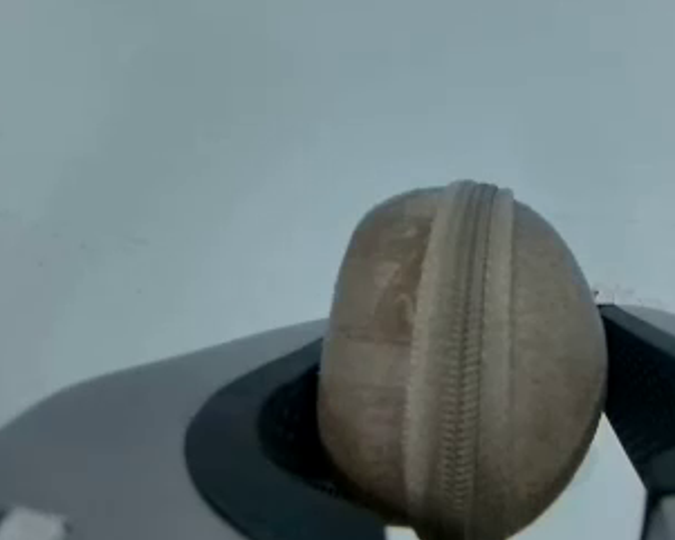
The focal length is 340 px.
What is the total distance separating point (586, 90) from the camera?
454mm

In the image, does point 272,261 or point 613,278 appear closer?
point 272,261

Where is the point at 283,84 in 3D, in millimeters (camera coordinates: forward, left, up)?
(438, 88, 242)

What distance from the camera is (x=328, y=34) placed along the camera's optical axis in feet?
1.39

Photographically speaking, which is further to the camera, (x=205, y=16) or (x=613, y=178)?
(x=613, y=178)

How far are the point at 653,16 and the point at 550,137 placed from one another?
53.1 centimetres

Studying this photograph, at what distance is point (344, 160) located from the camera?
1.525ft

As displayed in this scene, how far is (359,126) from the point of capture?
17.93 inches

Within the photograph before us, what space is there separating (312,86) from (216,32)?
0.516 feet

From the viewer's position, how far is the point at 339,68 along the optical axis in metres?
0.43

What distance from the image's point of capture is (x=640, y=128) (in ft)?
1.56

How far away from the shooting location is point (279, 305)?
1.649 ft

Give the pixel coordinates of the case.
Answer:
(465, 359)

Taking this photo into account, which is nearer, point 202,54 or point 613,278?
point 202,54

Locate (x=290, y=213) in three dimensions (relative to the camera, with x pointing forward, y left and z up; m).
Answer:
(0.478, 0.064, 0.072)

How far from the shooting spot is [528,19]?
42.0cm

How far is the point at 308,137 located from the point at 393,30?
0.21 meters

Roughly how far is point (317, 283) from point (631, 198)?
62.7 cm
